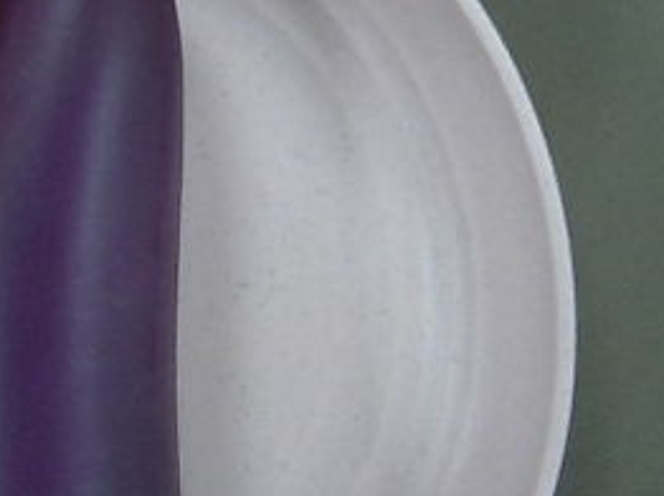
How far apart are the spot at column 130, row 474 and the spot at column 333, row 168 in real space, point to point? about 2.6 inches
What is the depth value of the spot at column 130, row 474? about 7.2 inches
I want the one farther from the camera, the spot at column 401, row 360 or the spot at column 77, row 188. the spot at column 401, row 360
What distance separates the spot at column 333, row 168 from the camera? about 8.5 inches
